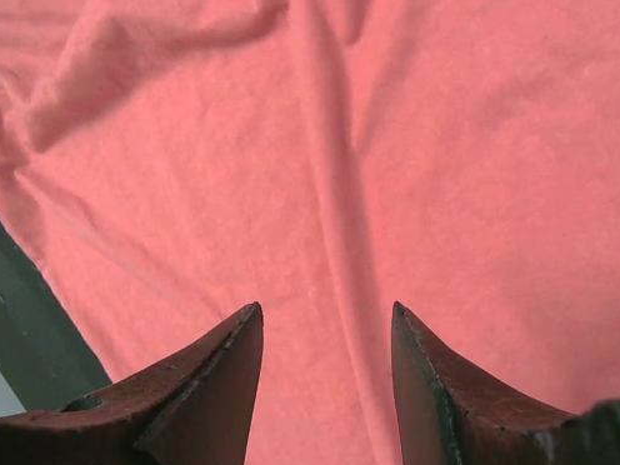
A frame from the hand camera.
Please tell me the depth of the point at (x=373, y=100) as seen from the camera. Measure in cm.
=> 25.7
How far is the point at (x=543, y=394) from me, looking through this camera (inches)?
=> 9.3
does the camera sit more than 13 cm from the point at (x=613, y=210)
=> Yep
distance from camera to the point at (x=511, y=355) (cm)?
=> 24.2
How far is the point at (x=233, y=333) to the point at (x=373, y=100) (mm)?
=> 175
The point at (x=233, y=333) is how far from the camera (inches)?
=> 4.6
